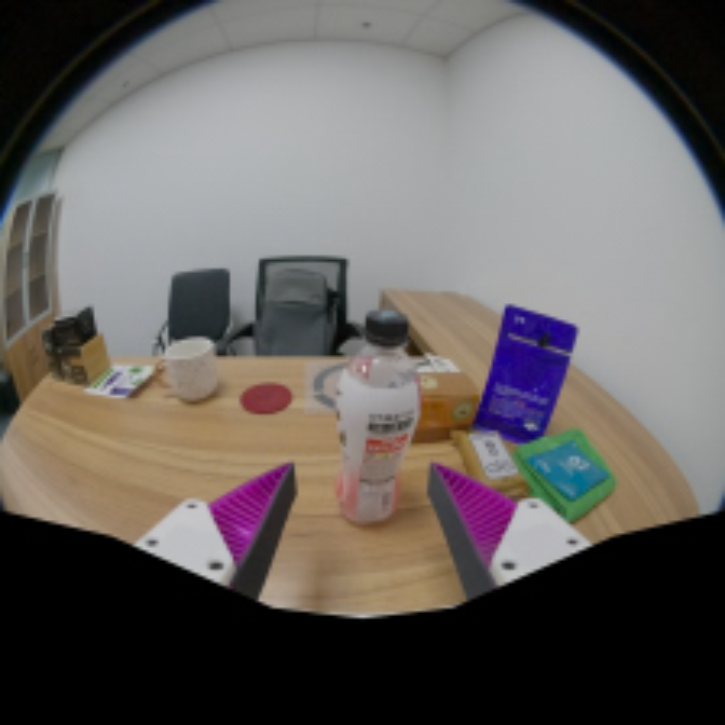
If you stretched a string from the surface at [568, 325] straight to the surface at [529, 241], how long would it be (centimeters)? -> Roughly 79.8 cm
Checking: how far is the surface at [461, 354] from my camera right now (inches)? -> Roughly 26.7 in
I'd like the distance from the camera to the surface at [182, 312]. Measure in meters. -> Roughly 1.272 m
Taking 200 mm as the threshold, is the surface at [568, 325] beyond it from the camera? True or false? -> True
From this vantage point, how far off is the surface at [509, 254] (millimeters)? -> Roughly 1022 mm
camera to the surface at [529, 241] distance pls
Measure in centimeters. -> Roughly 88.7 cm
